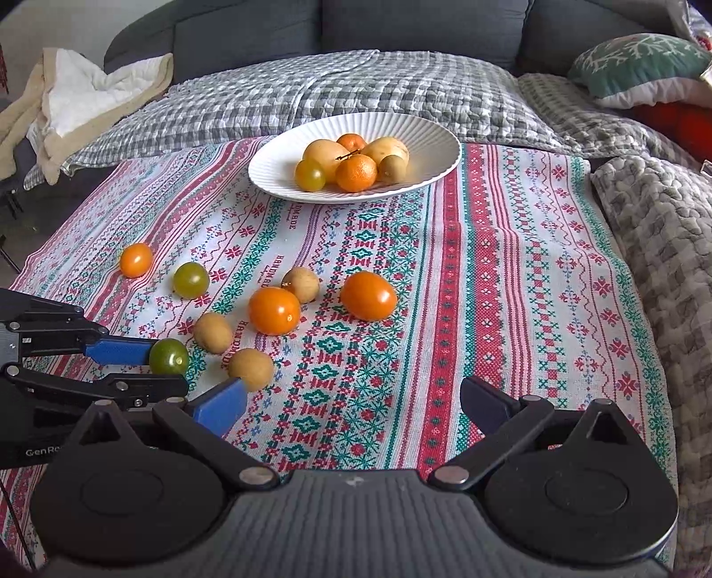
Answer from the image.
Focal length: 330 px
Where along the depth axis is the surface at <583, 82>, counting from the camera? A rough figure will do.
0.43 metres
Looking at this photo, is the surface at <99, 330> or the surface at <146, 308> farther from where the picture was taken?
The surface at <146, 308>
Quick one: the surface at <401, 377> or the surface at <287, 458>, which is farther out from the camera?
The surface at <401, 377>
